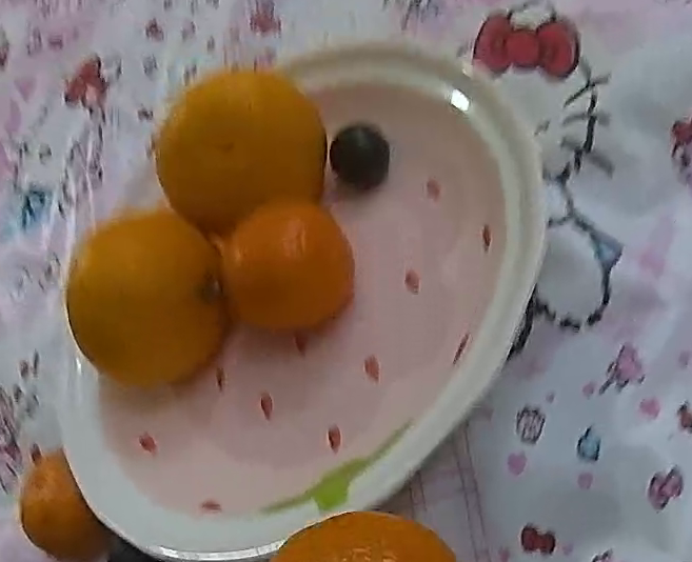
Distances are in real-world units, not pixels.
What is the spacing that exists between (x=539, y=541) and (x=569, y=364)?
0.157 ft

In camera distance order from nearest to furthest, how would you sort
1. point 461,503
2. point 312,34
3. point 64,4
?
1. point 461,503
2. point 312,34
3. point 64,4

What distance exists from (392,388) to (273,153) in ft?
0.30

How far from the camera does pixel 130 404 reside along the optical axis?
24.0 cm

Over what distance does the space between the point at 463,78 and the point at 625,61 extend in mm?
53

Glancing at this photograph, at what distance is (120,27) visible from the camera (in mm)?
392

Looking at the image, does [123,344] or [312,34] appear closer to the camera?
[123,344]

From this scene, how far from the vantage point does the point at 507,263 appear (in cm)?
17.2

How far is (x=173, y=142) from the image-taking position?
22.9 centimetres

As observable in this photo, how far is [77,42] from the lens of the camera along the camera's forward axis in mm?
421

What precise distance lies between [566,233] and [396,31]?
0.13 meters

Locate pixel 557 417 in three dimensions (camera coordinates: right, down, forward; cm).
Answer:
(5.5, 3.4, 16.0)

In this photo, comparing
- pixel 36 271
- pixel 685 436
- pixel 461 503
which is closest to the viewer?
pixel 685 436

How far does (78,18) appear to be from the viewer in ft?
1.44

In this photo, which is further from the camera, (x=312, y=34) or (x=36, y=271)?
(x=36, y=271)

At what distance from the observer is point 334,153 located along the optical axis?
238mm

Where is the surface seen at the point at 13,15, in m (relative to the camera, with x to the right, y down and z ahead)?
(-0.270, -0.240, 0.463)

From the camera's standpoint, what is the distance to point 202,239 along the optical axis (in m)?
0.22

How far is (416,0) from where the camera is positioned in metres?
0.26

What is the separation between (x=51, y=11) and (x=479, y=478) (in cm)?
47.6

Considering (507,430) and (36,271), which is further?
(36,271)

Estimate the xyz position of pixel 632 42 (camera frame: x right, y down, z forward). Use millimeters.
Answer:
(91, -85, 192)

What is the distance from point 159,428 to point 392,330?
0.10 metres
